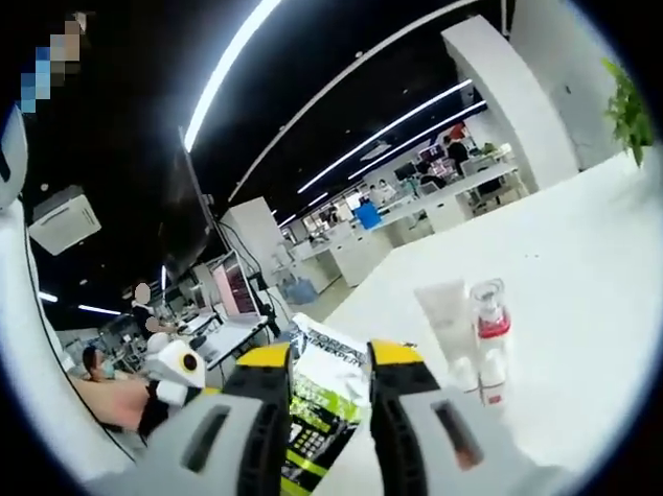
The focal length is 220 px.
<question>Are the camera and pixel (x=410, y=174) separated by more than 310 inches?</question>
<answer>no</answer>
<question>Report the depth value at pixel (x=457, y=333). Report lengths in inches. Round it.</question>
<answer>8</answer>
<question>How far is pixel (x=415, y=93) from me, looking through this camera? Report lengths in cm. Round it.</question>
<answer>309</answer>
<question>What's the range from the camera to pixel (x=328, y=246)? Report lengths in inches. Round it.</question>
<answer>128</answer>
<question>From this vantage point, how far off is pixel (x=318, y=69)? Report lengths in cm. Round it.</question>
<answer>188</answer>
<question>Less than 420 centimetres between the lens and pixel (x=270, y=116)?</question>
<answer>yes</answer>
